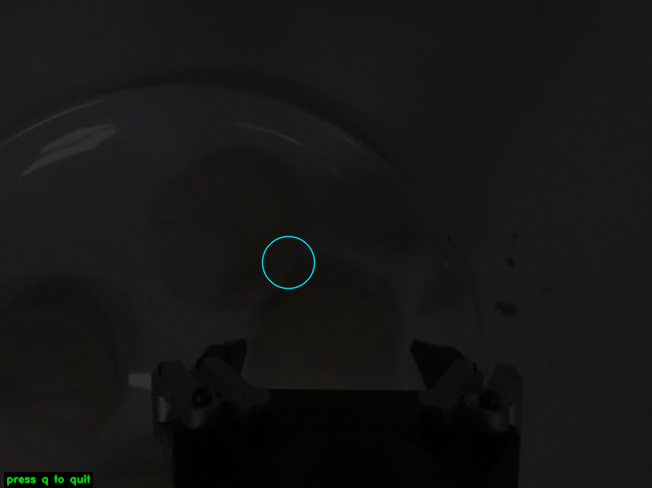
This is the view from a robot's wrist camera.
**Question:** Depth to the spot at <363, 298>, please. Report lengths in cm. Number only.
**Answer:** 25.4

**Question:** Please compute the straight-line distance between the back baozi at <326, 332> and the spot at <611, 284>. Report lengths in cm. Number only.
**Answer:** 19.1

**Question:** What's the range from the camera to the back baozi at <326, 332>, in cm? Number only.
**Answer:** 25.1

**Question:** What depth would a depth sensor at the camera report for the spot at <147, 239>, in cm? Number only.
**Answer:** 23.6

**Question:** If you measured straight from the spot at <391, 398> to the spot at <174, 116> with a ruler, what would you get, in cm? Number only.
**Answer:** 17.7

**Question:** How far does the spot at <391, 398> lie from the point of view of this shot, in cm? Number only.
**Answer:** 15.8

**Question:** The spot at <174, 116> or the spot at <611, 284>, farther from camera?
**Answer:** spot at <611, 284>

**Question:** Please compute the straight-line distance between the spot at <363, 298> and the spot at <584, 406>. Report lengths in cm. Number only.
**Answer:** 16.1

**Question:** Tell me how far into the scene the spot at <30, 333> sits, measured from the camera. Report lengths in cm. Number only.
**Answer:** 21.4

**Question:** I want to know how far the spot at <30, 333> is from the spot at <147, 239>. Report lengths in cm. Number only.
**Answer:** 7.5

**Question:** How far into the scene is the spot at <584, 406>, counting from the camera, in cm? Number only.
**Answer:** 27.9

